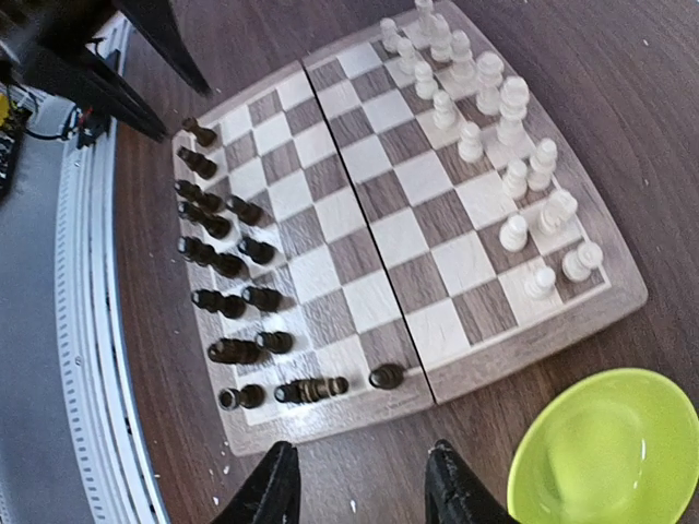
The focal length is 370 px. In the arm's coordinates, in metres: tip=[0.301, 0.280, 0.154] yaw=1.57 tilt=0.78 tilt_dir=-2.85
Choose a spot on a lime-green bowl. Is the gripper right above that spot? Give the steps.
Lime-green bowl: pixel (607, 455)
Spot straight below the gripper: (415, 416)
Gap right in the image ≈ 0.118 m
Gap up in the image ≈ -0.038 m
Image right, in the arm's axes = (cos(yaw), sin(yaw)) = (cos(1.57), sin(1.57)) = (0.001, 1.000)
Image up, in the arm's axes = (-sin(yaw), cos(yaw)) = (-1.000, 0.001)
Move = gap right × image right + gap up × image up = 0.118 × (0.001, 1.000) + (-0.038) × (-1.000, 0.001) = (0.038, 0.118) m
Goal = tip + move = (0.301, 0.280) + (0.038, 0.118) = (0.339, 0.398) m
Length of the move = √(0.038² + 0.118²) = 0.124 m
Lined up (within 0.02 m)? 0.124 ≥ 0.02, so no
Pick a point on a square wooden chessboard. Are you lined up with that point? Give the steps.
Square wooden chessboard: pixel (391, 270)
Spot straight below the gripper: (415, 416)
Gap right in the image ≈ -0.010 m
Gap up in the image ≈ 0.087 m
Image right, in the arm's axes = (cos(yaw), sin(yaw)) = (cos(1.57), sin(1.57)) = (0.001, 1.000)
Image up, in the arm's axes = (-sin(yaw), cos(yaw)) = (-1.000, 0.001)
Move = gap right × image right + gap up × image up = -0.010 × (0.001, 1.000) + 0.087 × (-1.000, 0.001) = (-0.087, -0.010) m
Goal = tip + move = (0.301, 0.280) + (-0.087, -0.010) = (0.214, 0.270) m
Length of the move = √((-0.087)² + (-0.010)²) = 0.088 m
Lined up (within 0.02 m)? 0.088 ≥ 0.02, so no
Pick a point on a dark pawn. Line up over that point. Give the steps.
Dark pawn: pixel (216, 226)
Spot straight below the gripper: (415, 416)
Gap right in the image ≈ -0.132 m
Gap up in the image ≈ 0.127 m
Image right, in the arm's axes = (cos(yaw), sin(yaw)) = (cos(1.57), sin(1.57)) = (0.001, 1.000)
Image up, in the arm's axes = (-sin(yaw), cos(yaw)) = (-1.000, 0.001)
Move = gap right × image right + gap up × image up = -0.132 × (0.001, 1.000) + 0.127 × (-1.000, 0.001) = (-0.127, -0.132) m
Goal = tip + move = (0.301, 0.280) + (-0.127, -0.132) = (0.174, 0.148) m
Length of the move = √((-0.127)² + (-0.132)²) = 0.183 m
Lined up before moving (within 0.02 m)? 0.183 ≥ 0.02, so no
